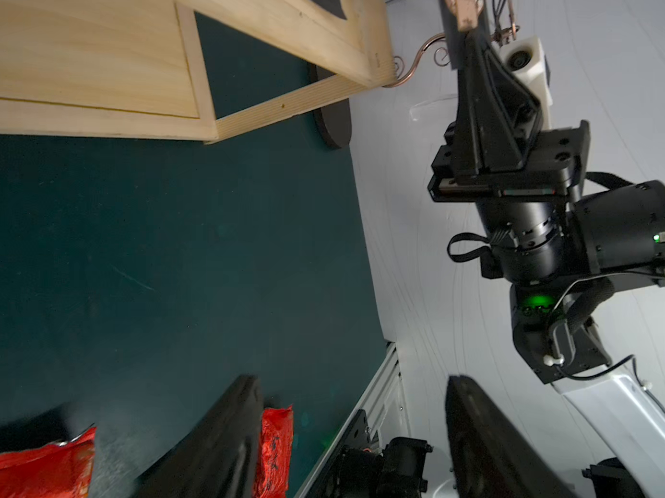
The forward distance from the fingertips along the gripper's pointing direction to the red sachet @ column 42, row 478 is 4 cm.
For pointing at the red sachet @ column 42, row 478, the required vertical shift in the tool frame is down.
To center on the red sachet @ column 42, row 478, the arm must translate left.
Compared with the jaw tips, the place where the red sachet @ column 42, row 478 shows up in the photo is lower.
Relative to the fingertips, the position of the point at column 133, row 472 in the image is lower.
